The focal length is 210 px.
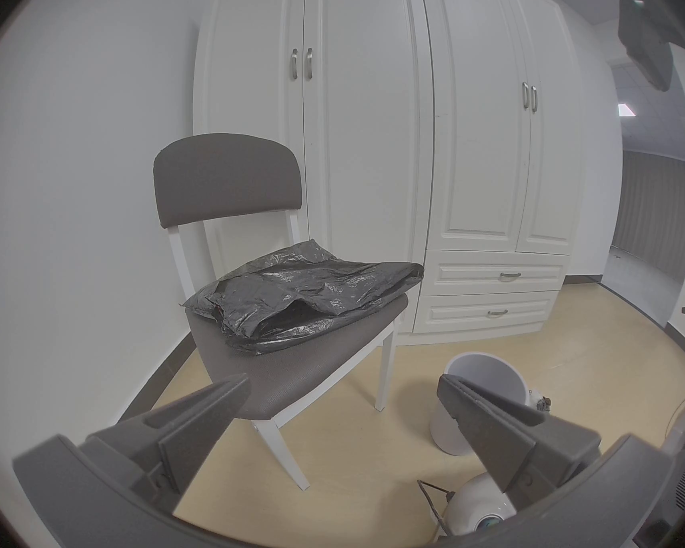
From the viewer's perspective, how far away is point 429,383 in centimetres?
67.6

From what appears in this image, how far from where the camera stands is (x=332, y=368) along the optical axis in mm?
262

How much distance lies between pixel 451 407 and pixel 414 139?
0.687 meters

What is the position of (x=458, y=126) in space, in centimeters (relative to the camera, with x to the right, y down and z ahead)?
(36.7, -47.0, 51.6)

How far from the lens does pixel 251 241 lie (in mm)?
690

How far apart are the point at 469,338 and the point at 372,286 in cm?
78.6

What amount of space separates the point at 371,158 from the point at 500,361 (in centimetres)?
69.8

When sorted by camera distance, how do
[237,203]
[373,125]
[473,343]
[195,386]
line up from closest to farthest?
[237,203], [373,125], [195,386], [473,343]

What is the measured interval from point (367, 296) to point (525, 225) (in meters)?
0.764

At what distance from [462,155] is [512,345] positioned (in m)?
0.888

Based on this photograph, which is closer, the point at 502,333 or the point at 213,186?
the point at 213,186

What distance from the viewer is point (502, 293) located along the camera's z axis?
2.449ft

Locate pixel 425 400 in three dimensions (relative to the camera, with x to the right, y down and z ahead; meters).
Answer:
(0.285, 0.437, 0.613)

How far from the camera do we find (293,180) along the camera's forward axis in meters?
0.564

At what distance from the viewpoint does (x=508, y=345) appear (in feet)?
2.610

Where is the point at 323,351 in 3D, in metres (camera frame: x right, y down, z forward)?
(-0.025, 0.105, 0.269)

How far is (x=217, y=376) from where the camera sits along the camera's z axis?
224mm

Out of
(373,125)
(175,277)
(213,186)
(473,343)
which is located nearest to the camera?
(213,186)

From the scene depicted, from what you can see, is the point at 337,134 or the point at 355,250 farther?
the point at 355,250

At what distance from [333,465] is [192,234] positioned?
942mm

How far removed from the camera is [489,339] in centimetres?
85.5

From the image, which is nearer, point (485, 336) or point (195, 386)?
point (195, 386)

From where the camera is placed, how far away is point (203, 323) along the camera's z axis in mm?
330
